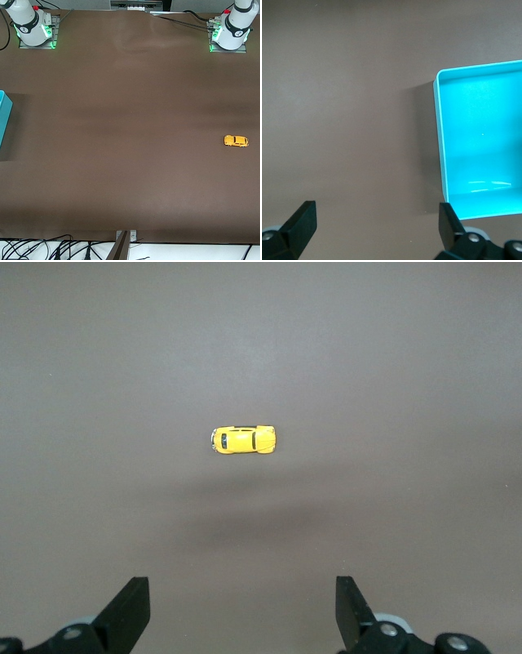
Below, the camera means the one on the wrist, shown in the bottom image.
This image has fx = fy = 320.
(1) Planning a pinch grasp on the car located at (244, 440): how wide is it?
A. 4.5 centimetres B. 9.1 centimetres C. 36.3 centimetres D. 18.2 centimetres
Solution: A
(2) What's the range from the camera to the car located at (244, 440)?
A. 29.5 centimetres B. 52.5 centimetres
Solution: B
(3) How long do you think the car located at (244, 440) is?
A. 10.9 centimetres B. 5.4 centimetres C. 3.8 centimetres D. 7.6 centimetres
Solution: A
